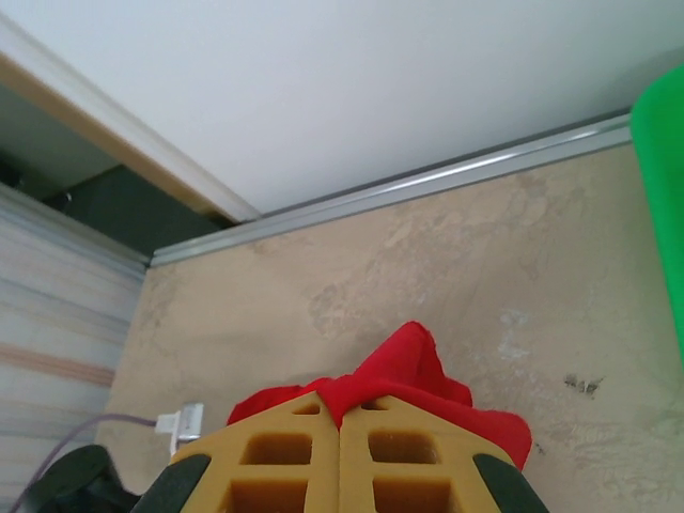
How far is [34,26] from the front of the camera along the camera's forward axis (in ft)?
1.734

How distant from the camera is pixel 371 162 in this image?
699 mm

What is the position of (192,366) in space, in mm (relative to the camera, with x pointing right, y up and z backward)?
(-246, -188, -705)

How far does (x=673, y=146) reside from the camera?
413 millimetres

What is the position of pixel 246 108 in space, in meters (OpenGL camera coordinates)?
(-0.137, 0.214, -0.618)

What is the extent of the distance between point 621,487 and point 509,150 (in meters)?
0.403

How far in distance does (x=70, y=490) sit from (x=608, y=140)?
0.667 m

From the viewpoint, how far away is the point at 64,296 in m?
0.816

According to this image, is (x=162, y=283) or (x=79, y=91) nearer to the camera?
(x=79, y=91)

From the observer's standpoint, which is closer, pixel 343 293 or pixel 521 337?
pixel 521 337

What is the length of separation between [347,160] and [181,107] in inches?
10.61

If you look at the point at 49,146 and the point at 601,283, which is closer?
the point at 601,283

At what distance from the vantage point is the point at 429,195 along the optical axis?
60.5cm

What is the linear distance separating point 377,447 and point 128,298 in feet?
3.208

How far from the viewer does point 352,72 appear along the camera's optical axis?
543 millimetres

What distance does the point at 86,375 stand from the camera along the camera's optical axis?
82.4 centimetres

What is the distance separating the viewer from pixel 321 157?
0.700m
